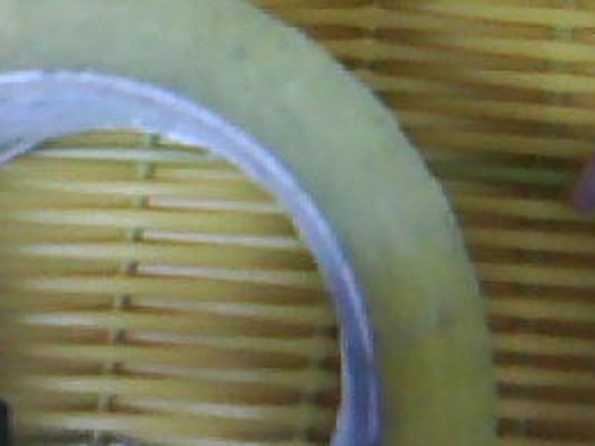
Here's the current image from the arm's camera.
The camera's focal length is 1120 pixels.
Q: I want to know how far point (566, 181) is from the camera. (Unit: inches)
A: ~7.3 in
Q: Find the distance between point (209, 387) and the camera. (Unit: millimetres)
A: ~189 mm
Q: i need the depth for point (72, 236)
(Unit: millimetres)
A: ~190 mm
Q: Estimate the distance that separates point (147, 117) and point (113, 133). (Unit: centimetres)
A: ~4.8 cm
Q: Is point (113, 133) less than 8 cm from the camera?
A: No
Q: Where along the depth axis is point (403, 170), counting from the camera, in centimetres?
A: ~13.8 cm
